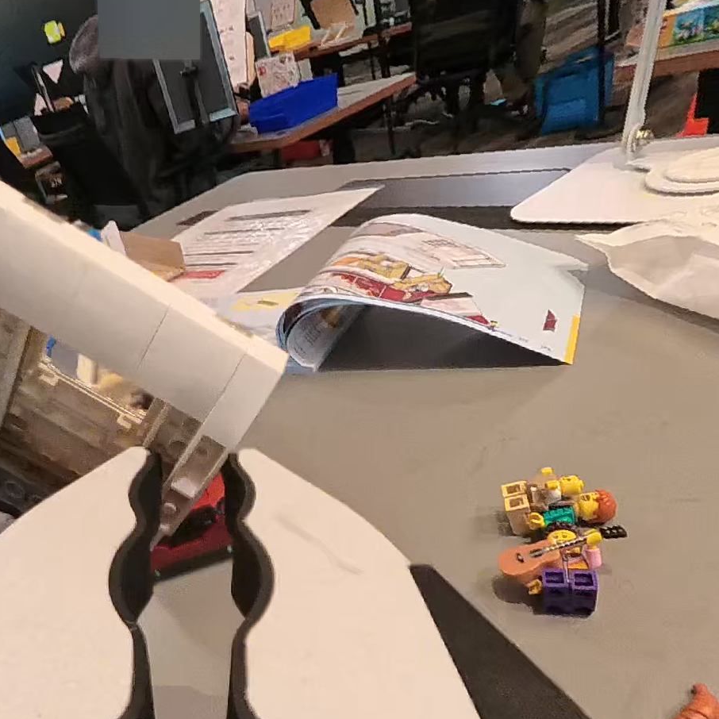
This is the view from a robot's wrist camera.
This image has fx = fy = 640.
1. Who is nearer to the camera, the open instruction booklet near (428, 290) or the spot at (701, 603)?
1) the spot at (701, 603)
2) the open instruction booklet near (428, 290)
1
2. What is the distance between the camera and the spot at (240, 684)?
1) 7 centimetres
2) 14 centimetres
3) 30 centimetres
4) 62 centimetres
1
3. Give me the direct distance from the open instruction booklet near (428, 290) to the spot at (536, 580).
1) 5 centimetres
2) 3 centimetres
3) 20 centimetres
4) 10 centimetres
3
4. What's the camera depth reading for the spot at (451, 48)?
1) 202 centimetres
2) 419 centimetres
2
